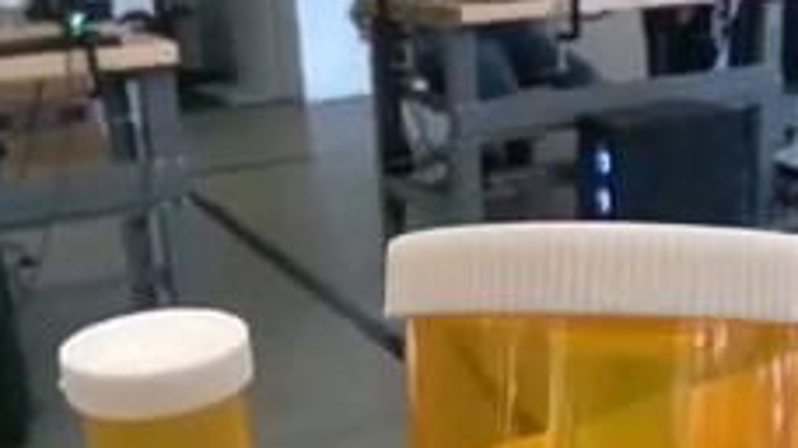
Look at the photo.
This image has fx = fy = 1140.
Question: What would you say the width of the white cap at <152, 362> is, in millimeters? Answer in a sentence.
Answer: To fit around the white cap at <152, 362>, the fingers should spread 26 mm.

Question: What's the depth of the white cap at <152, 362> in this frame, in millimeters? Answer in a sentence.
Answer: The distance from the camera to the white cap at <152, 362> is 161 mm.

